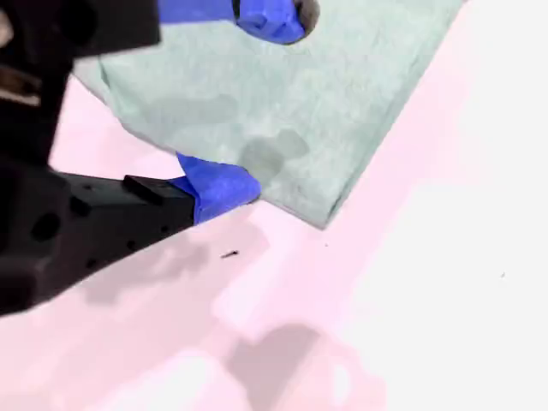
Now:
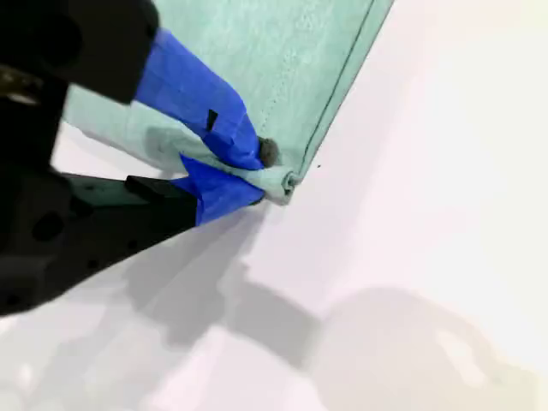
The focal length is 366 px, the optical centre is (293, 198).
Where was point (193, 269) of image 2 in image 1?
[209, 277]
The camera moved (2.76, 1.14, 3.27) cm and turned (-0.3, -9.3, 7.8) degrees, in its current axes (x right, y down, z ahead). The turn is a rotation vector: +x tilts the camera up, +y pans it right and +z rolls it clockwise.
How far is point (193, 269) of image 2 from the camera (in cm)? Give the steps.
Match in image 1: (209, 277)
Lens distortion: too large to triangulate
Depth by eye ≈ 11.7 cm
